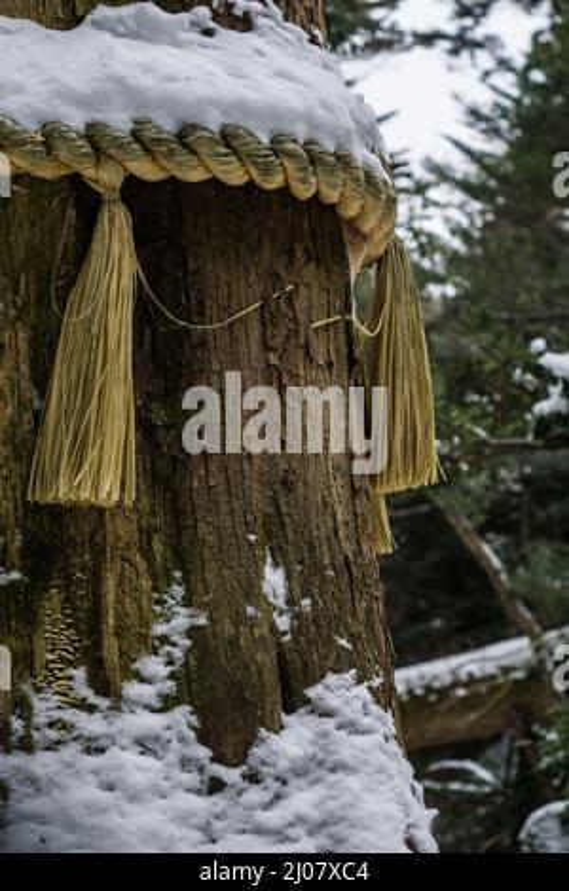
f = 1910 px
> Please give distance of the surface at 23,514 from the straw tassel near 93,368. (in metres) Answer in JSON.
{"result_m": 0.24}
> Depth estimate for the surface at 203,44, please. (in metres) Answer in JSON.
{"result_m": 2.87}
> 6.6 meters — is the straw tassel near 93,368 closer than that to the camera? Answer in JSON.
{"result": true}
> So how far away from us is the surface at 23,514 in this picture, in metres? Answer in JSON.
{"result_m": 2.77}
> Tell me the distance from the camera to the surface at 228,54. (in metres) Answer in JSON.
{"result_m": 2.87}
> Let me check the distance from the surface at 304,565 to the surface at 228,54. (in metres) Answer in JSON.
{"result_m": 0.78}
